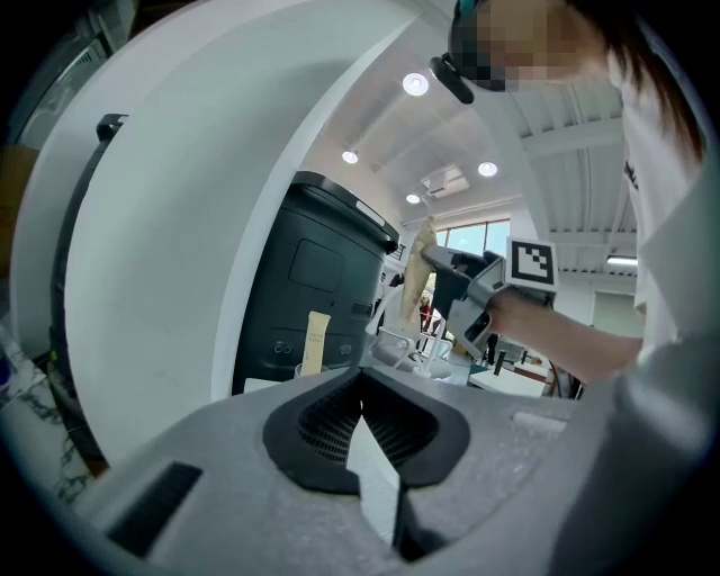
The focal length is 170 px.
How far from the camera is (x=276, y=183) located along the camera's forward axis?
0.185 m

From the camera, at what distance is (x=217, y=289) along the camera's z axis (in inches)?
4.88

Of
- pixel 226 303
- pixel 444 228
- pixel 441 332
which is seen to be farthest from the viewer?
pixel 444 228

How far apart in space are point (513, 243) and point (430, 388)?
0.653 feet

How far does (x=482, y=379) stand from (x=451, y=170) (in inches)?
218.66

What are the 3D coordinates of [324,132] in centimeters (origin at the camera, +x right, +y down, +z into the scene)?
(-108.2, -464.8, 413.0)

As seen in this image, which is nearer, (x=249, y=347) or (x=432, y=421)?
(x=432, y=421)

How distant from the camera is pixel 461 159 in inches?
145.48

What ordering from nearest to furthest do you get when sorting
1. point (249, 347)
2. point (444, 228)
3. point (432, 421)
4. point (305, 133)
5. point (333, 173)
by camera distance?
1. point (432, 421)
2. point (305, 133)
3. point (249, 347)
4. point (333, 173)
5. point (444, 228)

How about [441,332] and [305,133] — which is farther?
[441,332]

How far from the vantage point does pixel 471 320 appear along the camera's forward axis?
0.599 feet

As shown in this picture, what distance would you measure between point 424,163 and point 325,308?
18.967ft

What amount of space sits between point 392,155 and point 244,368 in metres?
6.031

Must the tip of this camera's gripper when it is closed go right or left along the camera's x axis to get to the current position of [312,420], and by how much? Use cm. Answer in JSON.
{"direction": "left", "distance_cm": 2.9}

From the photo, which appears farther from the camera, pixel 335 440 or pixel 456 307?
pixel 456 307

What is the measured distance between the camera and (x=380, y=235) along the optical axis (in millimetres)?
603

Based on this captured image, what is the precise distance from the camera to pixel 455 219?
5.321 metres

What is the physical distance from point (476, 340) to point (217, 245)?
0.289 m

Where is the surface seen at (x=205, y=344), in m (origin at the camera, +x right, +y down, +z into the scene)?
(-0.142, 0.056, 0.120)

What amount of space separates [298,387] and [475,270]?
231 millimetres

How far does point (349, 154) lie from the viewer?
4347 millimetres

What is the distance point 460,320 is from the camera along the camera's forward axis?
0.631 feet

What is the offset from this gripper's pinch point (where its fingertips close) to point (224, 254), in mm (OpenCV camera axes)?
(-126, -79, 15)

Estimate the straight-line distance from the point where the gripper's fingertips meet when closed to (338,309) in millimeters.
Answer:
443

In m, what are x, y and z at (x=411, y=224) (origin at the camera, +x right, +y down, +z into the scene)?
(2.113, -2.452, 6.655)

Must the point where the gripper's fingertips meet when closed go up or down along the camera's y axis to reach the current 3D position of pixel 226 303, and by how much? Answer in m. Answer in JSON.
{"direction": "up", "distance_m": 0.034}

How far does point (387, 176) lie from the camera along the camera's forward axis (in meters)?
5.386
